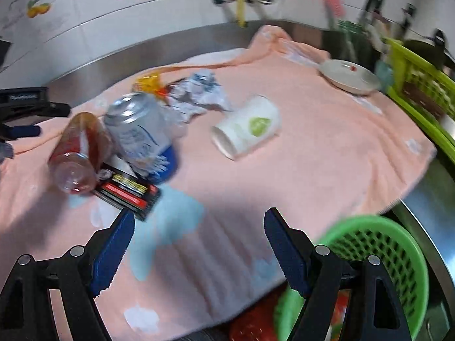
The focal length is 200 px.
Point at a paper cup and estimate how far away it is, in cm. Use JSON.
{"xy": [246, 131], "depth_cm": 24.5}
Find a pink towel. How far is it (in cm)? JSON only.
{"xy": [313, 164], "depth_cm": 25.0}
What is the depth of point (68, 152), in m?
0.20
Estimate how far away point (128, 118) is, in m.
0.19
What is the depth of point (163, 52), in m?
0.48
